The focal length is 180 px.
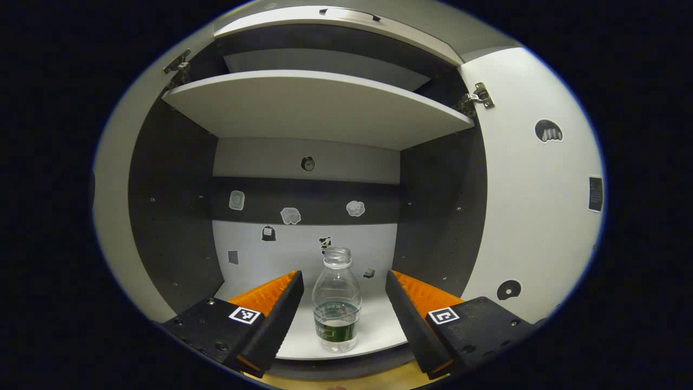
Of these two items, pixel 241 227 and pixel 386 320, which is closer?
pixel 386 320

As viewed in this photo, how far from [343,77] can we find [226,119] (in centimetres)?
21.9

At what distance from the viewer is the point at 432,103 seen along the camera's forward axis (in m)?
0.18

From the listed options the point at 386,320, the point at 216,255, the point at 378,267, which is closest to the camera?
the point at 386,320

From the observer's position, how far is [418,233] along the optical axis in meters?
0.34

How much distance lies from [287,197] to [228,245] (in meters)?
0.20

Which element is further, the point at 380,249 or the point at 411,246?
the point at 380,249

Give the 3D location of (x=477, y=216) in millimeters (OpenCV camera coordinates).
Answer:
(193, 33, 200)

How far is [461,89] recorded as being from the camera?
19.8 centimetres

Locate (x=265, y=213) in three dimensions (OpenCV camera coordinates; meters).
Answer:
(-0.176, 0.040, 0.344)

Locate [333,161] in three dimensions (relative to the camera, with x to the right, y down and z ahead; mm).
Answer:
(-29, -91, 375)

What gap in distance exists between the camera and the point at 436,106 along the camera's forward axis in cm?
18.5

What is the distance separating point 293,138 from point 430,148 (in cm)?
29.6

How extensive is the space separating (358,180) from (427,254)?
0.24 meters

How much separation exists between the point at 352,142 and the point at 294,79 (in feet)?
0.81

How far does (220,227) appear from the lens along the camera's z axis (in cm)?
31.6

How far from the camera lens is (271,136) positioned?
33.1 centimetres

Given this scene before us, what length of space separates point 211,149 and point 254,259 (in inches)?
11.76

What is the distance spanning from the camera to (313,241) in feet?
1.21

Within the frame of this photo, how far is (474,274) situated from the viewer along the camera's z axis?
0.586 feet

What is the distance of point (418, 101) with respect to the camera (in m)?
0.18

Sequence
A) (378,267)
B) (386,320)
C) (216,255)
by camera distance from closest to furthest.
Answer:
(386,320) → (216,255) → (378,267)

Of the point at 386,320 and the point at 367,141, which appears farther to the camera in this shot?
the point at 367,141
